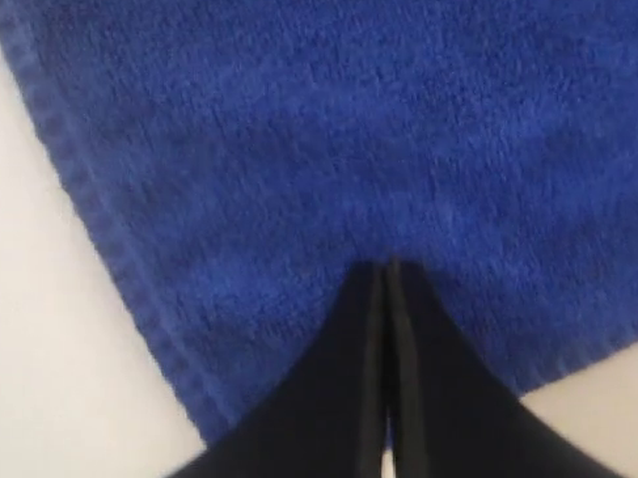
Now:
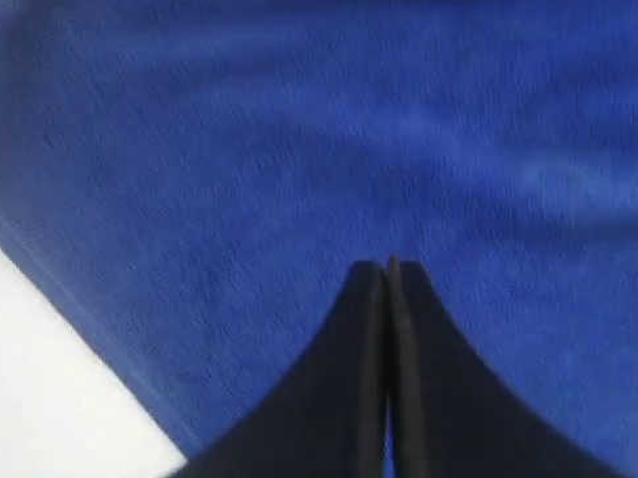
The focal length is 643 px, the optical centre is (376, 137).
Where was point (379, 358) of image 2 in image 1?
on the gripper
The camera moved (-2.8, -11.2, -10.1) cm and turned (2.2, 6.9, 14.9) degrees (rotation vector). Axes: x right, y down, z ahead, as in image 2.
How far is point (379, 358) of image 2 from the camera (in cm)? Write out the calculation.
In image 1: it moves with the camera, so can't triangulate
Depth ≈ 8.6 cm
